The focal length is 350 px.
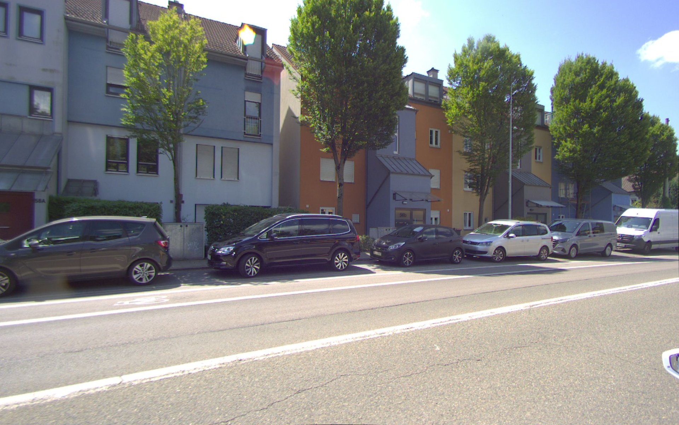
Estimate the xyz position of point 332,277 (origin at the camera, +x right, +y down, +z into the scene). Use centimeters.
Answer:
(-26, 157, 914)

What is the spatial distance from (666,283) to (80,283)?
13.8 meters

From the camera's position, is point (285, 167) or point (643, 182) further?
point (643, 182)

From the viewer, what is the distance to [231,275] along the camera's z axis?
31.8 ft

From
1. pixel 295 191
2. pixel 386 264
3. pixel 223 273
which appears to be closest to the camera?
pixel 223 273

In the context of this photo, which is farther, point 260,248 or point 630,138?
point 630,138

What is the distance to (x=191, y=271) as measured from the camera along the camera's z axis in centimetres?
1002

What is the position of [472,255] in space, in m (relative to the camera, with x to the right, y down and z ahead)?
(5.83, 1.73, 15.53)

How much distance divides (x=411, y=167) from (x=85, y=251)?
1608 cm

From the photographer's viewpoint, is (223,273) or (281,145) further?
(281,145)

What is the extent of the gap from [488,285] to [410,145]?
49.2ft

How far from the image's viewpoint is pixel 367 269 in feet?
37.2

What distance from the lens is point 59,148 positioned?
13.3 m

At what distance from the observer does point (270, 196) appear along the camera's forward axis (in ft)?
57.7

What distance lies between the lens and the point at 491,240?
576 inches

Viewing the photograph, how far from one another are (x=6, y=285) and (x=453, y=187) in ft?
75.8

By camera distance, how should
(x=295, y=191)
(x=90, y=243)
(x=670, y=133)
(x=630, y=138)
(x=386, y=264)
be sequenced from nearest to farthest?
1. (x=90, y=243)
2. (x=386, y=264)
3. (x=295, y=191)
4. (x=630, y=138)
5. (x=670, y=133)

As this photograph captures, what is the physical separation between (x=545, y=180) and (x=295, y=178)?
2220 cm

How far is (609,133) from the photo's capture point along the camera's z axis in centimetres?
2391

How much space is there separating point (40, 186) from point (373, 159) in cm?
1489

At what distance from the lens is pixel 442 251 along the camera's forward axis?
13334 mm

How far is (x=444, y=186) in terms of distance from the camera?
24.3 meters

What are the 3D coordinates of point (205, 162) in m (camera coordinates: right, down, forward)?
(-6.43, -2.40, 16.42)
